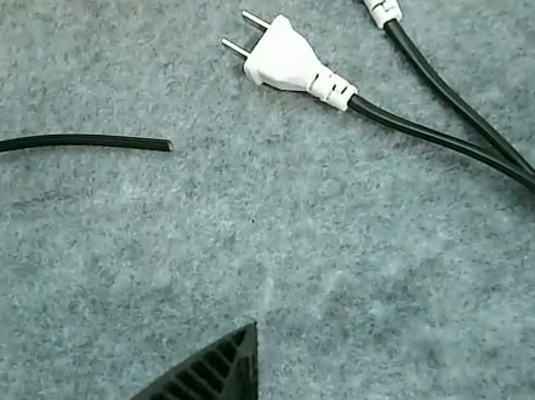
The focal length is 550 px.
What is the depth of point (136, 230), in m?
0.202
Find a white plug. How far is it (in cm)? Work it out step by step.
Location: (284, 61)
Edges: (269, 85), (310, 45)
Span in pixels = √((310 - 269)² + (85 - 45)²) = 57 px
Real span ≈ 1.9 cm
Distance = focal length · real span / span in pixels = 550 · 1.9 / 57 = 18.3 cm
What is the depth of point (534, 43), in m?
0.185
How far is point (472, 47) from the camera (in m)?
0.189
